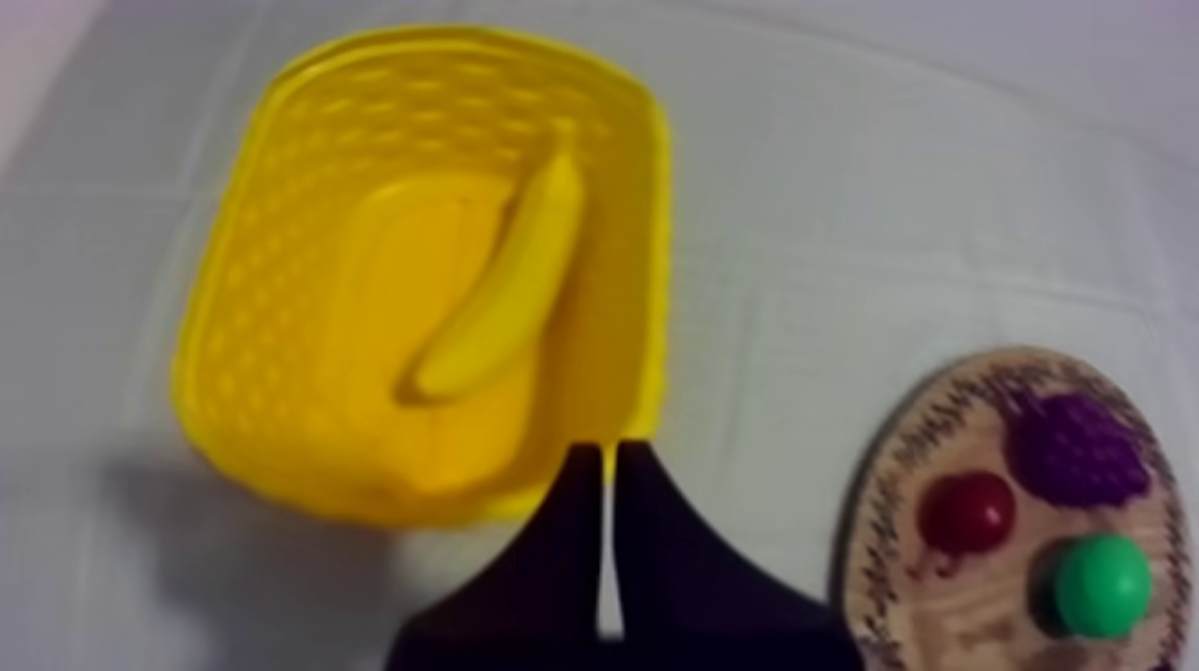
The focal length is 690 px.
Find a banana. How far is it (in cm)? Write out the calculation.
Location: (512, 272)
Endpoints: (449, 398), (581, 178)
Size in the image = √((581 − 449)² + (398 − 178)²) = 257 px
True size ≈ 14.0 cm
Distance = focal length × true size ÷ size in the image = 690 × 14.0 ÷ 257 = 37.6 cm
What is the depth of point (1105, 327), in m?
0.454
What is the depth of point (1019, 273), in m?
0.462
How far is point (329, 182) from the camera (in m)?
0.354
